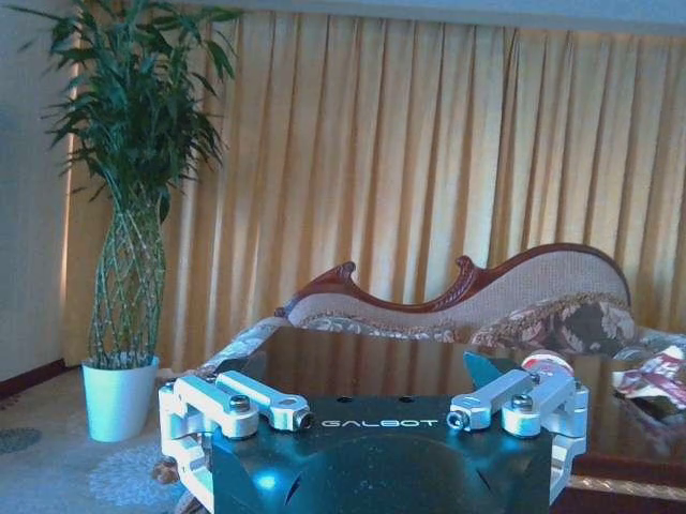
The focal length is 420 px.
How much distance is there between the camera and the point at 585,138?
253.9 cm

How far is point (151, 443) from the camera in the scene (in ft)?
6.256

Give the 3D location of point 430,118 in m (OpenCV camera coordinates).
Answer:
(0.516, -0.871, 2.541)

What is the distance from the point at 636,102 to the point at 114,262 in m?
3.017

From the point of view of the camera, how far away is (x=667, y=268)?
2537 millimetres

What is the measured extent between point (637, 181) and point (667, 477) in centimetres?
261.9

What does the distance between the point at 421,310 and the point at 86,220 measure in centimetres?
213.5

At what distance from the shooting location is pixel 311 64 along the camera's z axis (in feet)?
8.390

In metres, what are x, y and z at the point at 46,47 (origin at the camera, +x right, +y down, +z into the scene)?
(-1.659, -1.198, 2.332)

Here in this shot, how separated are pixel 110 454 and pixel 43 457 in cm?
25.7

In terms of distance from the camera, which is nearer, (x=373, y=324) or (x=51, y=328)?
(x=373, y=324)

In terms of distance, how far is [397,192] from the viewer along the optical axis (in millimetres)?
2572

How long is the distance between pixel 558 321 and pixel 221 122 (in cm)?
216.3

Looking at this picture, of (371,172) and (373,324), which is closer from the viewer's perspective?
(373,324)

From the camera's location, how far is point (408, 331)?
1.862 meters

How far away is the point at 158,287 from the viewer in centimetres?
204.6

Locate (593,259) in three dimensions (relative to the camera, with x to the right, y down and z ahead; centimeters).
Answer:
(118.7, -1.3, 200.3)

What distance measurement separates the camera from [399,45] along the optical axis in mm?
2530

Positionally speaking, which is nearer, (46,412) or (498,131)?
(46,412)

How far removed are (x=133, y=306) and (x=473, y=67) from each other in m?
2.303

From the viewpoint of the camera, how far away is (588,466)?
454 mm
